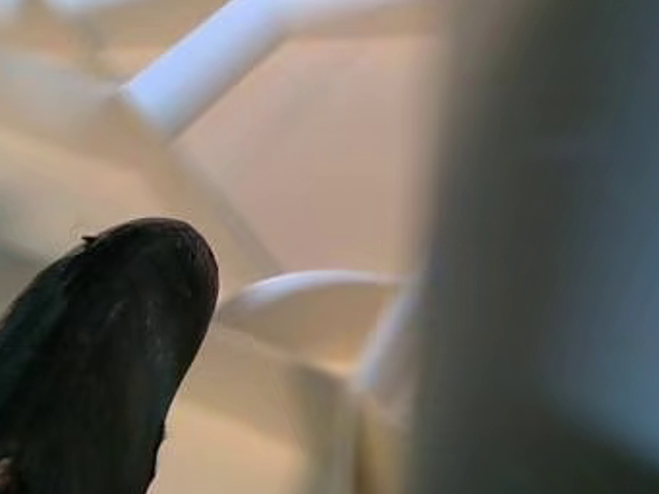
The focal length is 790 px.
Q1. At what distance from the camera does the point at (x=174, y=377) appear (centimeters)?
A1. The camera is 8.9cm from the point at (x=174, y=377).

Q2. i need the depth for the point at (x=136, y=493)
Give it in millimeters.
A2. It's about 77mm away.

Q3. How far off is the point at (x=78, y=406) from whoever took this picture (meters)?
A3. Looks like 0.069m.

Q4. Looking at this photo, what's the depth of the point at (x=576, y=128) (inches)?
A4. Roughly 2.4in.

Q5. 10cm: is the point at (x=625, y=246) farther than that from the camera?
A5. no

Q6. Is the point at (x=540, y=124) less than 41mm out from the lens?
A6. no

